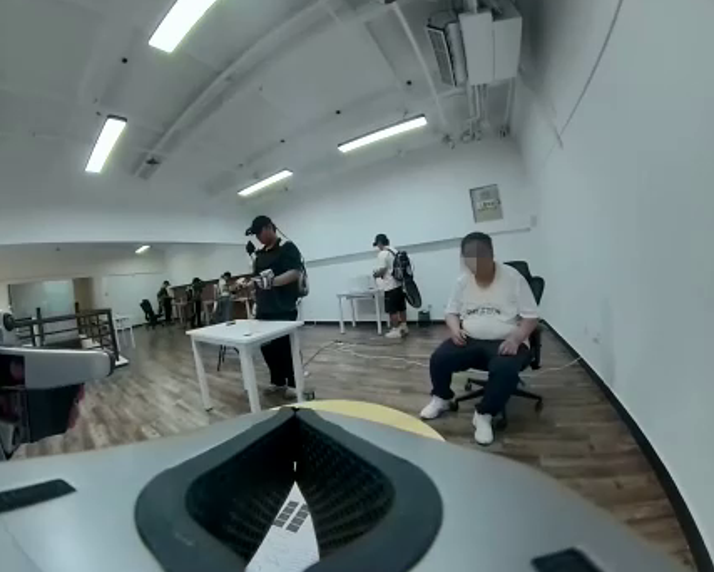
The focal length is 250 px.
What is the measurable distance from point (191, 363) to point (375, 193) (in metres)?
4.424

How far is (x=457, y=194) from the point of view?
423.5cm

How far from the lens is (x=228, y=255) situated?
5.888 metres

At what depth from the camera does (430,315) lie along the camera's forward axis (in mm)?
4646

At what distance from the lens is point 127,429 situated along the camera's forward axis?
142.7 cm

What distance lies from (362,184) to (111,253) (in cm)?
625.6

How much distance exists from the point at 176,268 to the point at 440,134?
6289mm

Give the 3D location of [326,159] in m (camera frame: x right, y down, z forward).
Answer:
(-0.497, -2.411, 4.550)

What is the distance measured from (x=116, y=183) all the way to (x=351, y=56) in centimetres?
422.5

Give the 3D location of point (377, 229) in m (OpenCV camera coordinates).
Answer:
(0.399, -1.062, 4.865)

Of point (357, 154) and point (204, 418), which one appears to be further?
point (357, 154)

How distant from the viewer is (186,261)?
17.139 feet

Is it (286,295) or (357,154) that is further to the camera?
(357,154)

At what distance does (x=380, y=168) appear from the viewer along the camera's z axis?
4701 mm

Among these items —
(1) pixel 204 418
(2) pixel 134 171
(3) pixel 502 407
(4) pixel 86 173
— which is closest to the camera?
(3) pixel 502 407

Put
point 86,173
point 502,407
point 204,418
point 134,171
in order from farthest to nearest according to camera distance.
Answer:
point 134,171 → point 86,173 → point 204,418 → point 502,407

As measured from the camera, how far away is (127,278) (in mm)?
4667

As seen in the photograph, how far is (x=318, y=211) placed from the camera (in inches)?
209.59

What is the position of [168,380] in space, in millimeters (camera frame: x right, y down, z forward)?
(-2355, 1245, 2539)

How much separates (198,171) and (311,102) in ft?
8.551

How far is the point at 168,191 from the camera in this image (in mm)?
3864

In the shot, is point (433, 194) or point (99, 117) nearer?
point (99, 117)

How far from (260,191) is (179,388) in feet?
15.178
